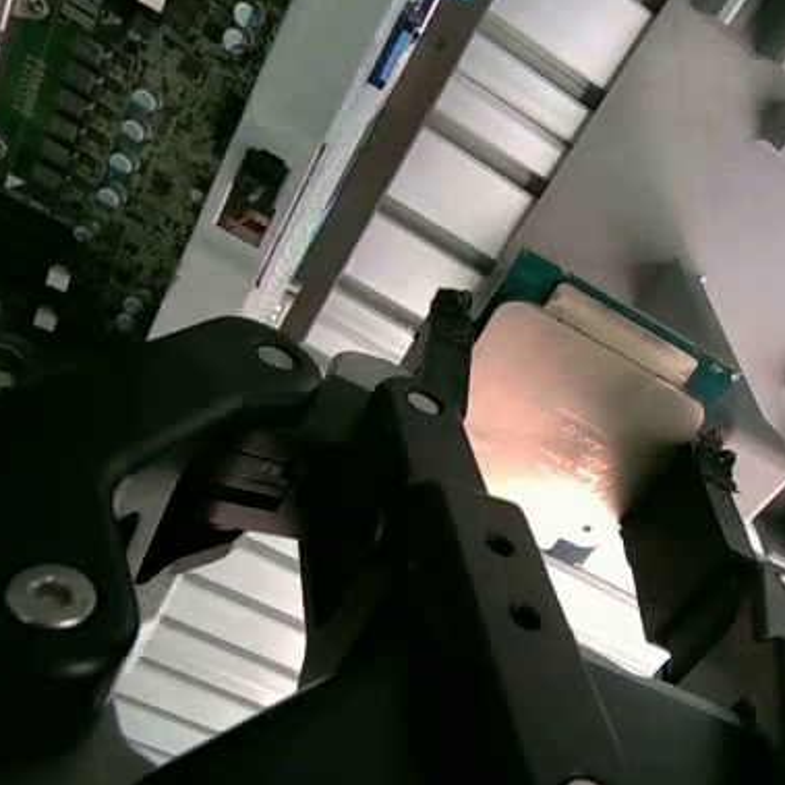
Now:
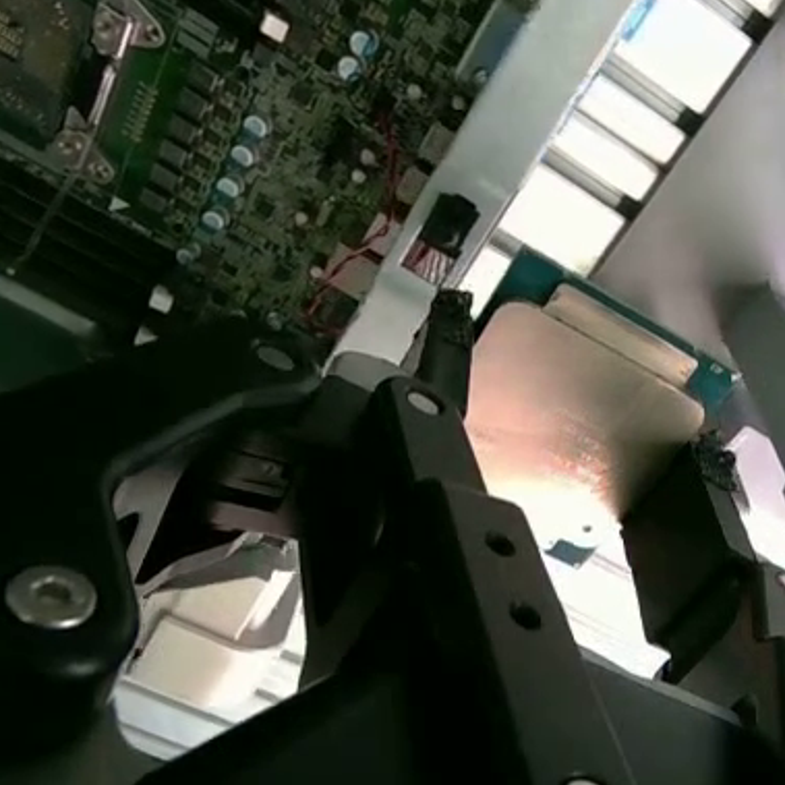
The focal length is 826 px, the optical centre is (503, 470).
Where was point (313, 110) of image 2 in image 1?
[204, 84]
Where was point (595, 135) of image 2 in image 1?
[497, 110]
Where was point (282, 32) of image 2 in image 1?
[161, 1]
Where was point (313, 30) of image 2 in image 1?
[198, 1]
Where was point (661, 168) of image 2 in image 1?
[565, 144]
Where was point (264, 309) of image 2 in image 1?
[167, 288]
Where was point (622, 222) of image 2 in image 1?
[529, 200]
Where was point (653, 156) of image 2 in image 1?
[556, 131]
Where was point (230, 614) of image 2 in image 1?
hidden
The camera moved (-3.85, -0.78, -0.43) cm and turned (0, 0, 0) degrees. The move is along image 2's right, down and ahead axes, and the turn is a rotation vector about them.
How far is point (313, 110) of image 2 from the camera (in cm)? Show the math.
In image 1: (204, 84)
Lens distortion: small
Without the rotation = (204, 84) rotated by (0, 0, 0) degrees = (204, 84)
Parallax in x = 204 − 313 = -109 px
Pixels from centre = 204 − 503 = -299 px
Depth = (focal length × move right − pixels from centre × move ahead) / parallax = (826 × (-3.85) − (-299) × (-0.43)) / (-109) = (-3180.1 − 128.57) / (-109) = -3308.67 / (-109) = 30.4 cm
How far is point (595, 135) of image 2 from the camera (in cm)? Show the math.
In image 1: (497, 110)
Lens distortion: small
Without the rotation = (497, 110) rotated by (0, 0, 0) degrees = (497, 110)
Parallax in x = 497 − 595 = -98 px
Pixels from centre = 497 − 503 = -6 px
Depth = (focal length × move right − pixels from centre × move ahead) / parallax = (826 × (-3.85) − (-6) × (-0.43)) / (-98) = (-3180.1 − 2.58) / (-98) = -3182.68 / (-98) = 32.5 cm
